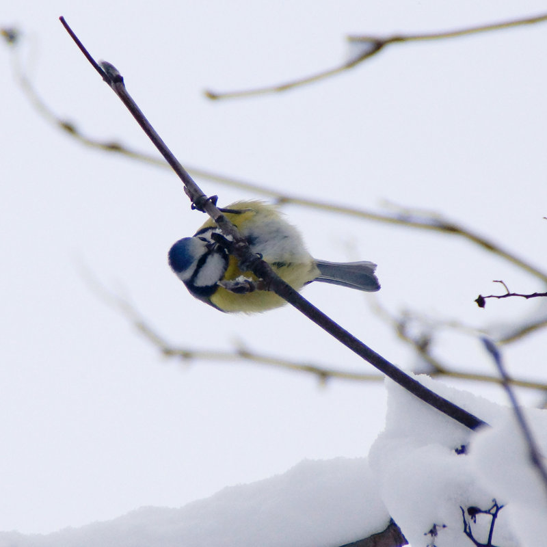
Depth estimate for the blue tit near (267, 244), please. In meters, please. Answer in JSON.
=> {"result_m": 0.454}
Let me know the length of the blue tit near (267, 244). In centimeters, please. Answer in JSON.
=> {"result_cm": 10.8}
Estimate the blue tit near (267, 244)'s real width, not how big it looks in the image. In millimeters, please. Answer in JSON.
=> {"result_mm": 56}
